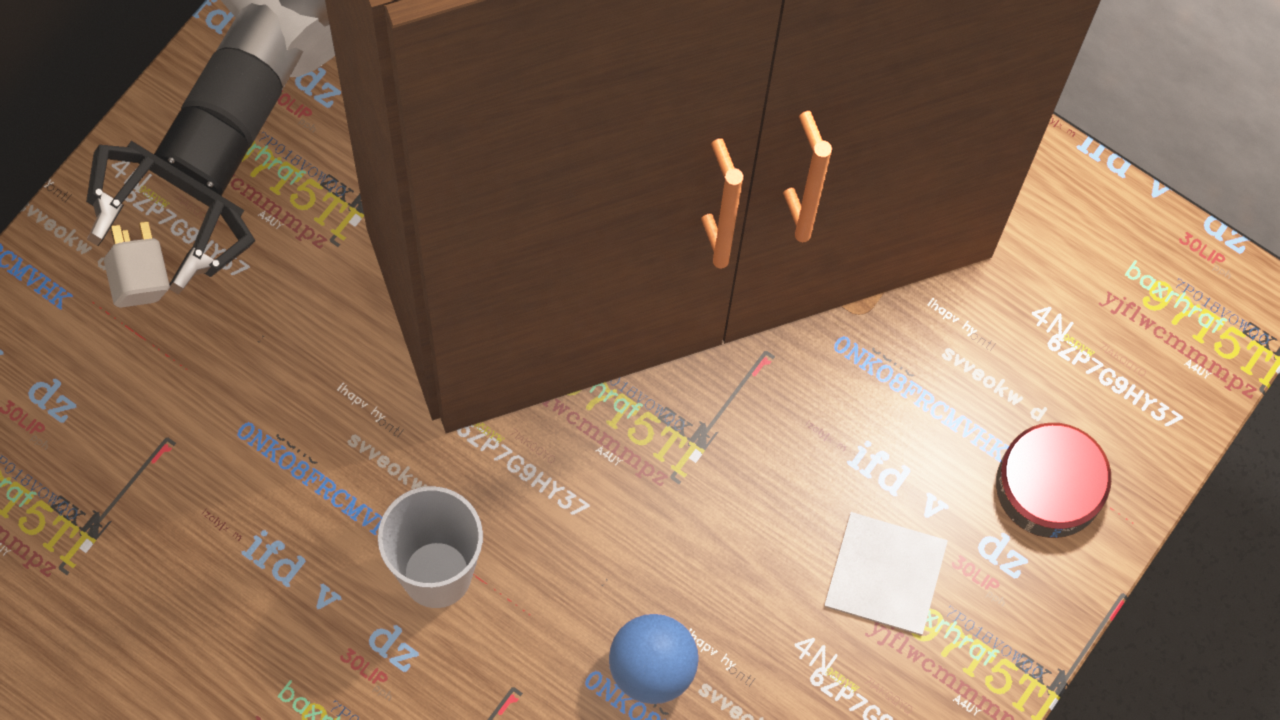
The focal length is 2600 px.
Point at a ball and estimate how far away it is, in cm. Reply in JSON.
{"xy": [653, 658], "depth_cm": 190.0}
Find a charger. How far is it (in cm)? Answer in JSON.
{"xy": [135, 268], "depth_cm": 193.0}
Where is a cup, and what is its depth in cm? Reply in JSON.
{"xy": [431, 544], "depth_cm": 198.8}
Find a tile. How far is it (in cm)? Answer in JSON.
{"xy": [886, 573], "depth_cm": 199.0}
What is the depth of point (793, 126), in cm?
168.2
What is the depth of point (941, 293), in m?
2.07
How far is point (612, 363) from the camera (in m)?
2.00
